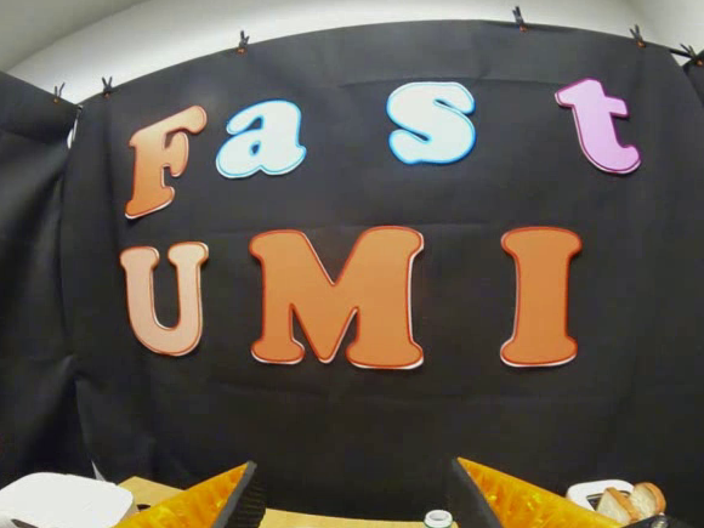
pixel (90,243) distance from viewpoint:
41.5 in
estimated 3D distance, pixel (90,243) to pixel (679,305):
63.7 in
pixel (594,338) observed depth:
25.3 in
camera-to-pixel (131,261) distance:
37.7 in
